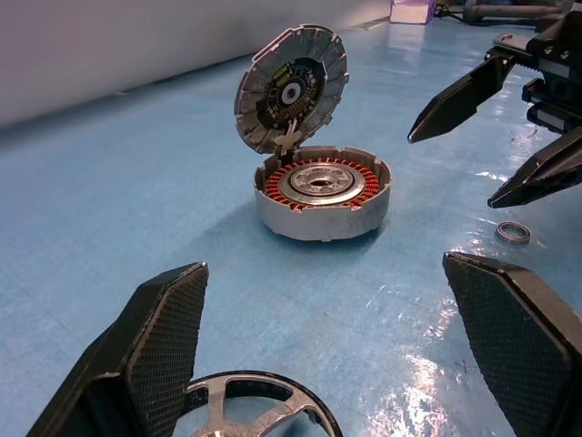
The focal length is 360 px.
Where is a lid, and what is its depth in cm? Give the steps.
Position in the image: (292, 86)
Endpoints: (238, 131), (343, 47)
Apparent size = sqrt((343 - 238)**2 + (131 - 47)**2) = 134 px
Actual size ~ 8.6 cm
Distance from the camera = focal length * actual size / apparent size = 360 * 8.6 / 134 = 23.1 cm
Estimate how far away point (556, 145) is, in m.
0.174
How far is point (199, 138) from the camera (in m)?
0.406
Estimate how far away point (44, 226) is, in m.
0.280
